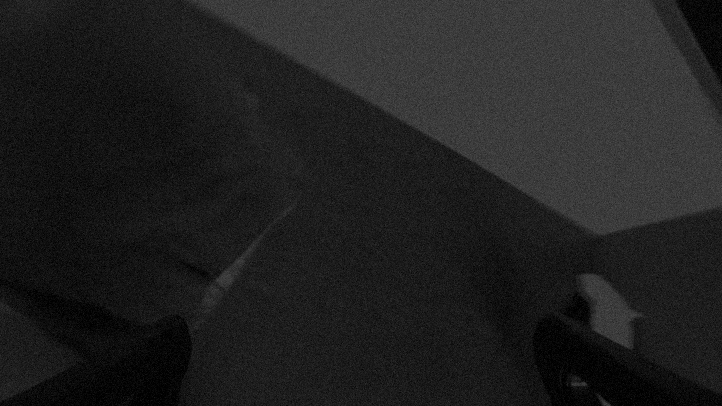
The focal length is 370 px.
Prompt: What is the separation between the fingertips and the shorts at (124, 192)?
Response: 24.3 cm

